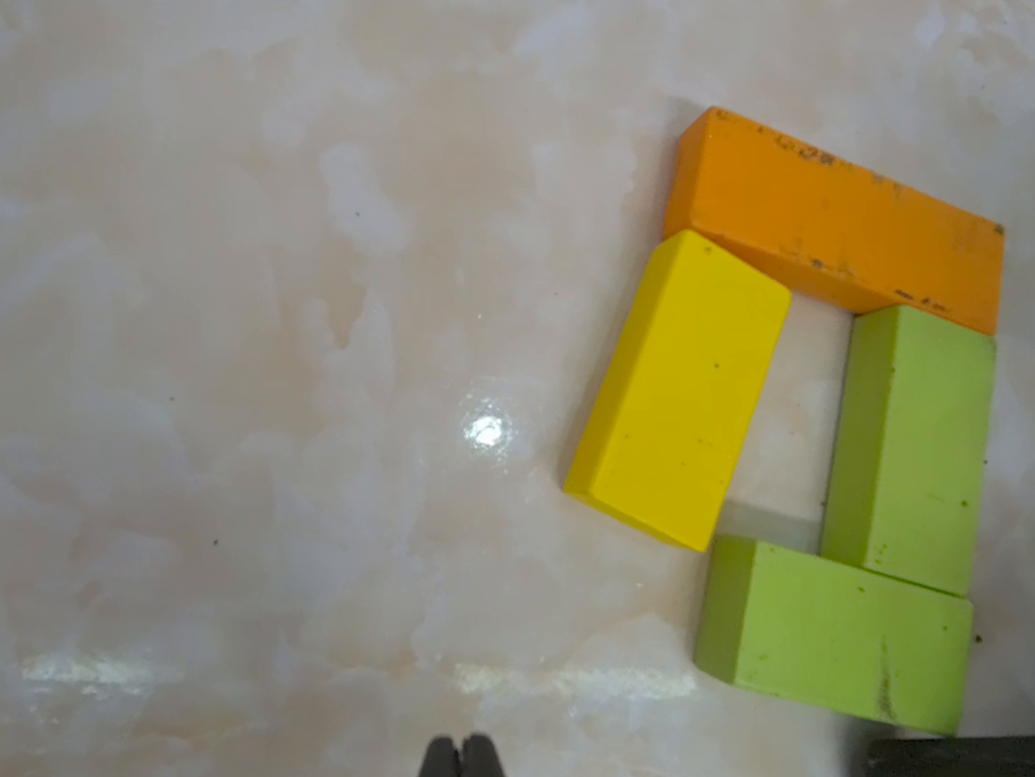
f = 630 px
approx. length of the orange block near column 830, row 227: 88 mm
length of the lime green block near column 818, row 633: 62 mm
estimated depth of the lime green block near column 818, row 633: 137 mm
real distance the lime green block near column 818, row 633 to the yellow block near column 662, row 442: 53 mm
